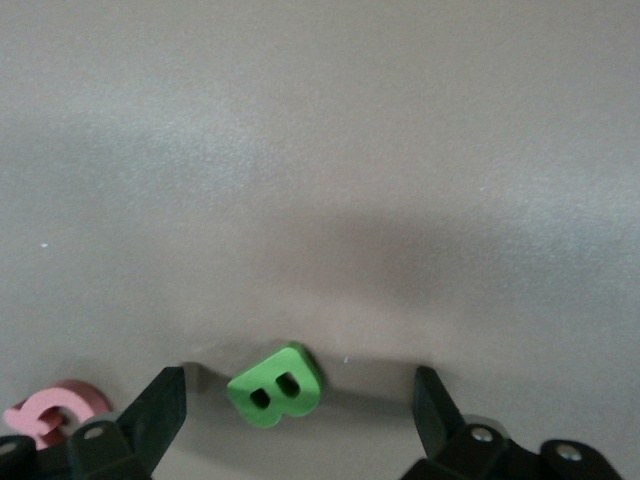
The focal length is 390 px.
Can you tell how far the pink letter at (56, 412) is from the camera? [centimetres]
15.5 cm
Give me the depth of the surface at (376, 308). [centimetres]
14.2 cm
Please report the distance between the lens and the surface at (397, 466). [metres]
0.148 m
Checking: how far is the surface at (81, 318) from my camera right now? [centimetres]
15.2 cm
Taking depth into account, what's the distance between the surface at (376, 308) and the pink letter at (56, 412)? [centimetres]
13.6 cm
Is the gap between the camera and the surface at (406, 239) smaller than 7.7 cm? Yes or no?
no
